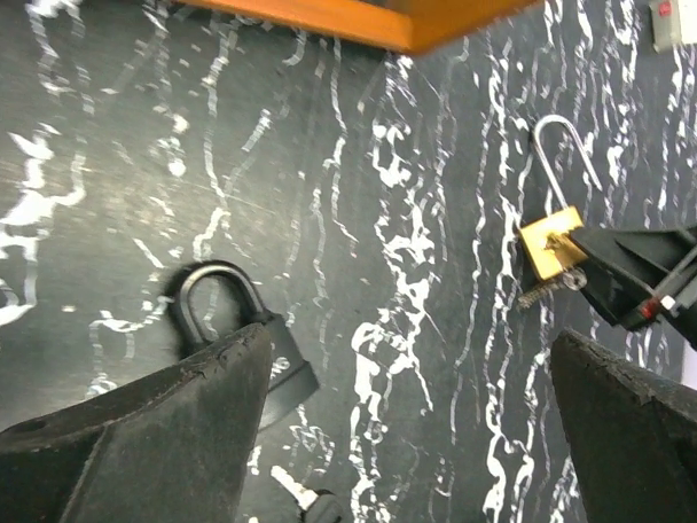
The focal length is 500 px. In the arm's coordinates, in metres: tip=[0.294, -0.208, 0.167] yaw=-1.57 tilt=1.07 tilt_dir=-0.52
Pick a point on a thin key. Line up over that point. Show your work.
Thin key: at (303, 493)
Where the gripper would land: (220, 310)
Gap right in the picture ≈ 0.048 m
Gap up in the picture ≈ -0.113 m
Picture right, in the arm's axes = (cos(yaw), sin(yaw)) = (cos(-1.57), sin(-1.57)) = (0.001, -1.000)
Picture up, in the arm's axes = (-sin(yaw), cos(yaw)) = (1.000, 0.001)
Move = gap right × picture right + gap up × picture up = 0.048 × (0.001, -1.000) + (-0.113) × (1.000, 0.001) = (-0.113, -0.048) m
Goal = tip + move = (0.294, -0.208) + (-0.113, -0.048) = (0.181, -0.256) m
Distance to move = √((-0.113)² + (-0.048)²) = 0.123 m
Lined up already (within 0.02 m)? 0.123 ≥ 0.02, so no
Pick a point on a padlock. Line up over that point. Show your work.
Padlock: at (292, 384)
Where the gripper would land: (220, 310)
Gap right in the picture ≈ 0.027 m
Gap up in the picture ≈ -0.039 m
Picture right, in the arm's axes = (cos(yaw), sin(yaw)) = (cos(-1.57), sin(-1.57)) = (0.001, -1.000)
Picture up, in the arm's axes = (-sin(yaw), cos(yaw)) = (1.000, 0.001)
Move = gap right × picture right + gap up × picture up = 0.027 × (0.001, -1.000) + (-0.039) × (1.000, 0.001) = (-0.039, -0.027) m
Goal = tip + move = (0.294, -0.208) + (-0.039, -0.027) = (0.255, -0.235) m
Distance to move = √((-0.039)² + (-0.027)²) = 0.047 m
Lined up already (within 0.02 m)? 0.047 ≥ 0.02, so no
